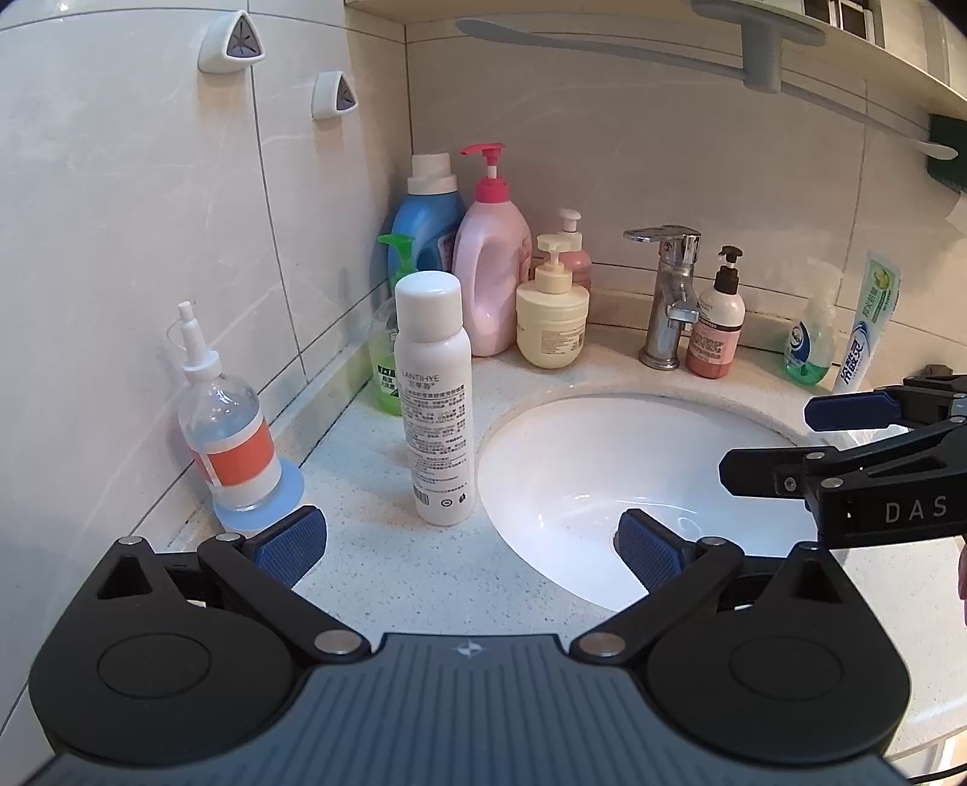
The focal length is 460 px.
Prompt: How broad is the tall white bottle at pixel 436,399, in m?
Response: 0.045 m

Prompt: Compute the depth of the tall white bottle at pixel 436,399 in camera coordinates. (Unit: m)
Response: 0.274 m

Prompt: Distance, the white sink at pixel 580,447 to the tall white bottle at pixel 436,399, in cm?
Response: 20.4 cm

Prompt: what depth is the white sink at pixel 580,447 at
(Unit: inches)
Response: 17.0 in

